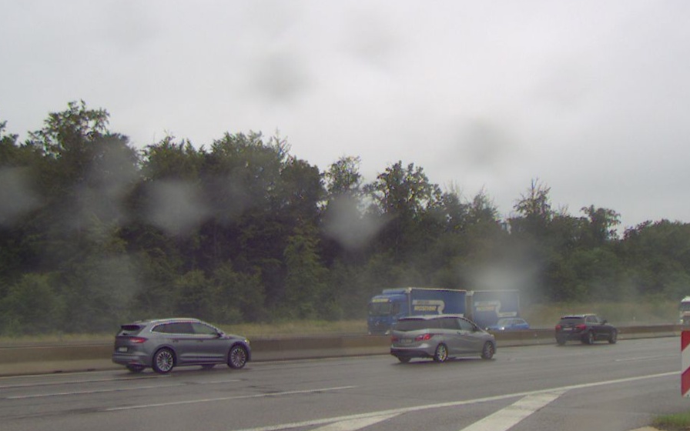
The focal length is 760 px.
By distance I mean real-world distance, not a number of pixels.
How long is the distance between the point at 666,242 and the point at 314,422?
458 cm

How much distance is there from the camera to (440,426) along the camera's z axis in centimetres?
881

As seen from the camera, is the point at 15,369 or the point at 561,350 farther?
the point at 15,369

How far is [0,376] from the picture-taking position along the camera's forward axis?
2186cm

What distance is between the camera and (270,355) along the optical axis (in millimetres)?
28830

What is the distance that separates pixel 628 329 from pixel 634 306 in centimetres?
28

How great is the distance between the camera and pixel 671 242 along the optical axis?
9182mm

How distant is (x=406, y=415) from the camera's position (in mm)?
9944

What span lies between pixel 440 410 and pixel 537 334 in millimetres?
34233

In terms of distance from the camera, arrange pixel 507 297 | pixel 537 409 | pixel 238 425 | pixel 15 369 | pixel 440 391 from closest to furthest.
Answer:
pixel 238 425, pixel 537 409, pixel 440 391, pixel 15 369, pixel 507 297

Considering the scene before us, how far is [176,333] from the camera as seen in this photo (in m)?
22.5

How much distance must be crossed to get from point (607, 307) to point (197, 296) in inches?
2838

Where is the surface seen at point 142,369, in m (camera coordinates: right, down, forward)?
(-5.89, 4.26, 21.28)

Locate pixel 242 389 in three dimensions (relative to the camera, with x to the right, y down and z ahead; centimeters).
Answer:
(-195, 316, 1408)

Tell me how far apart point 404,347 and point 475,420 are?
15594mm

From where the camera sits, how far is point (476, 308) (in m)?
66.5

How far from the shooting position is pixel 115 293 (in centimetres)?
7313

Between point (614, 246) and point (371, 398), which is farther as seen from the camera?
point (371, 398)

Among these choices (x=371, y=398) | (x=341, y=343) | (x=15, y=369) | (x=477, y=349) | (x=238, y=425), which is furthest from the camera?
(x=341, y=343)

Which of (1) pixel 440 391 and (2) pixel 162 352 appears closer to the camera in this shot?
(1) pixel 440 391

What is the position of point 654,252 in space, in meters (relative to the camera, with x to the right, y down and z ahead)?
(3.58, 0.44, 9.17)

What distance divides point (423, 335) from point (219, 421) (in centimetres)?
1638

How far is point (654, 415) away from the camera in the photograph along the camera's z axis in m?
9.05
